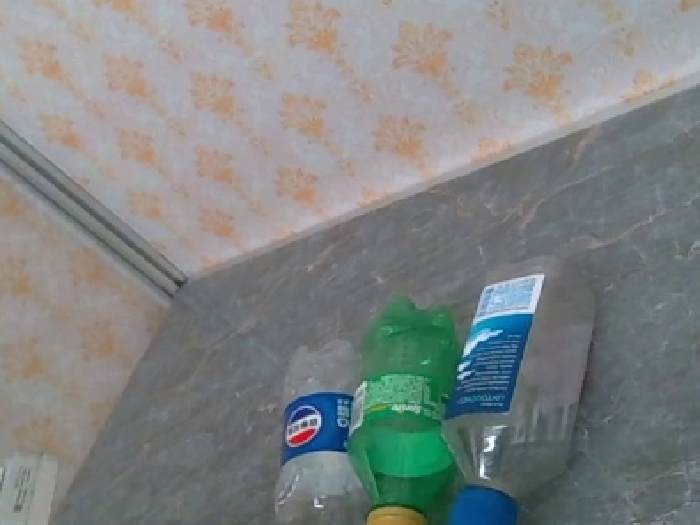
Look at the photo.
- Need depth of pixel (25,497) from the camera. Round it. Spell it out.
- thirty-one centimetres
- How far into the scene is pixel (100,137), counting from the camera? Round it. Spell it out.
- seventy-eight centimetres
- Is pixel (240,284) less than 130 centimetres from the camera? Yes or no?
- yes
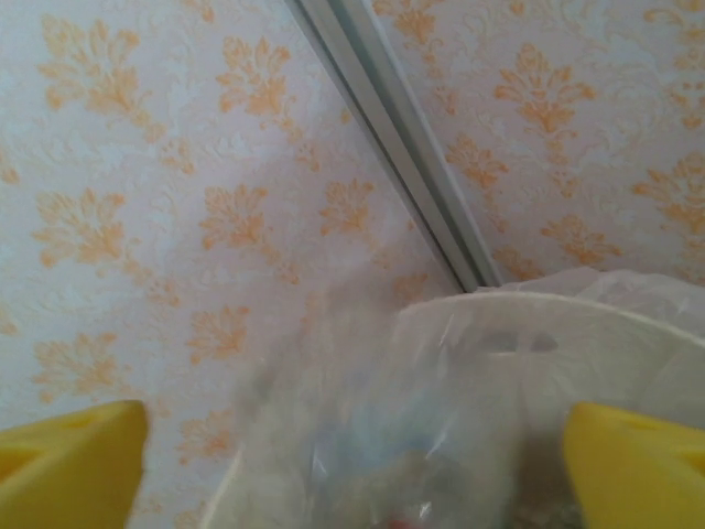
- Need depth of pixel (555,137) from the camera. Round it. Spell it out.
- twenty-five centimetres
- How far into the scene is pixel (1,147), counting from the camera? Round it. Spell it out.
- twenty-three centimetres
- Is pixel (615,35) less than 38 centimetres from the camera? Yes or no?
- yes
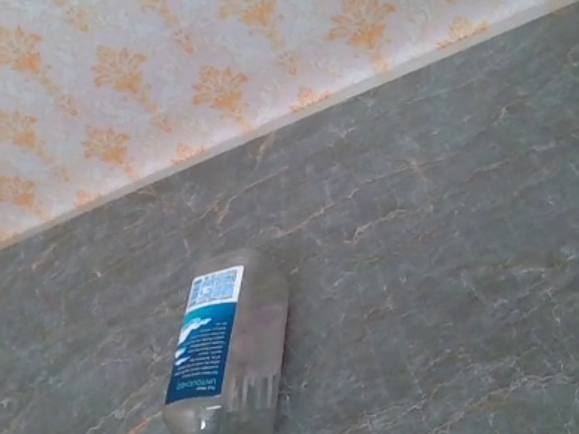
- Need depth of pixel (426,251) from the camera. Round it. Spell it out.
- thirty-six centimetres
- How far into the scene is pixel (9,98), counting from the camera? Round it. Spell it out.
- fifty-six centimetres
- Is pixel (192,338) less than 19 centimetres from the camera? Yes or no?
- no
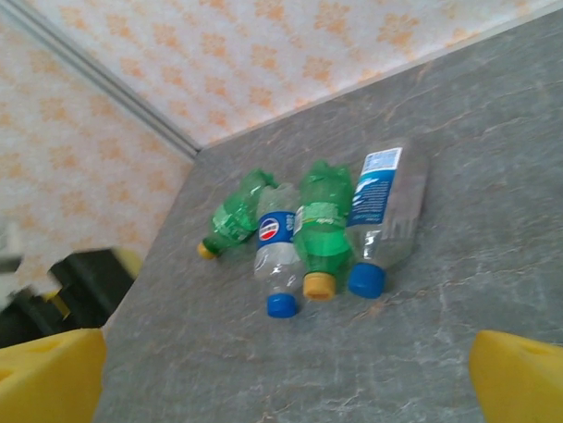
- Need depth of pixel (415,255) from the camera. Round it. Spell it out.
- thirty-four centimetres
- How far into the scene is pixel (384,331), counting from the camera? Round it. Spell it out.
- thirty-two centimetres
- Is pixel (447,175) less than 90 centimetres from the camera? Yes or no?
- yes
